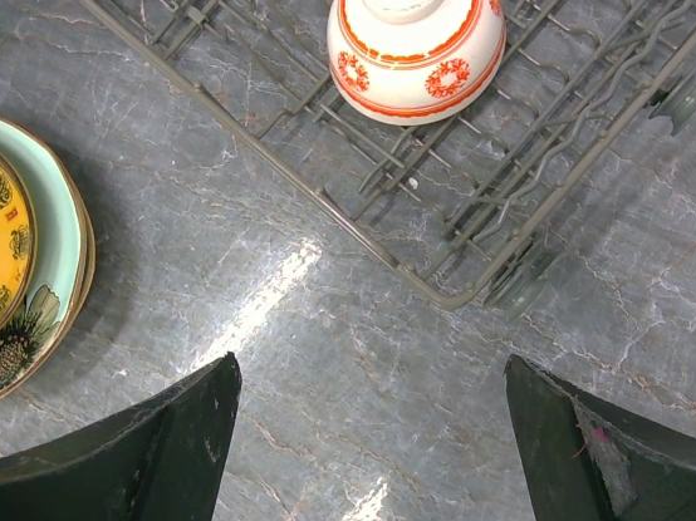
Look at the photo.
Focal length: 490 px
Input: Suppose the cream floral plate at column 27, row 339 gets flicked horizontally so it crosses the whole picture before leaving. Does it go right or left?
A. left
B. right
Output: B. right
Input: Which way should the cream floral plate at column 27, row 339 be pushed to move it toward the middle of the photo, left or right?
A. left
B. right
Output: B. right
